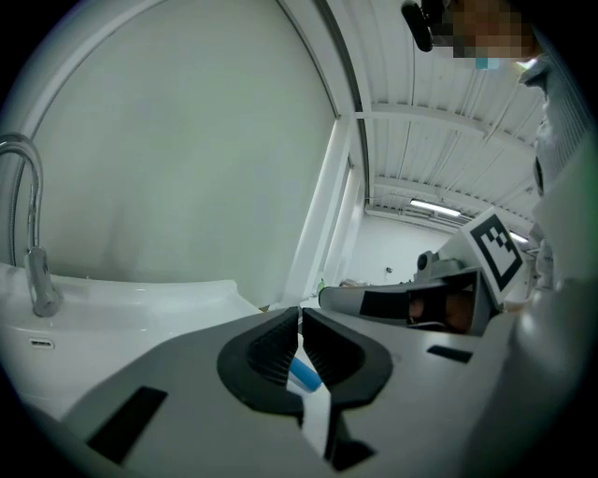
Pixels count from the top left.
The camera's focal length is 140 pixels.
Measure how much further back the surface at (359, 257) is relative to the surface at (298, 290).
a. 5.76 metres
b. 2.76 metres
b
Which one is less deep in the scene, the surface at (219, 199) or the surface at (387, 212)?
a. the surface at (387, 212)
b. the surface at (219, 199)
b
Is the surface at (317, 159) set back farther from the camera than the surface at (353, 133)?
a. No
b. Yes
a
Could you estimate how far the surface at (270, 247) is from the camera?
a. 2.03 metres
b. 0.95 metres
b
Say how far the surface at (270, 247) is from the surface at (353, 133).
a. 0.83 metres
b. 1.83 metres
b
distance the surface at (317, 159) and the surface at (298, 290)
a. 1.24 metres
b. 0.84 metres
a
What is the direct line distance between the surface at (387, 212) and the surface at (359, 257)?
a. 7.22 metres
b. 3.38 metres
c. 1.58 metres
d. 0.74 metres
c
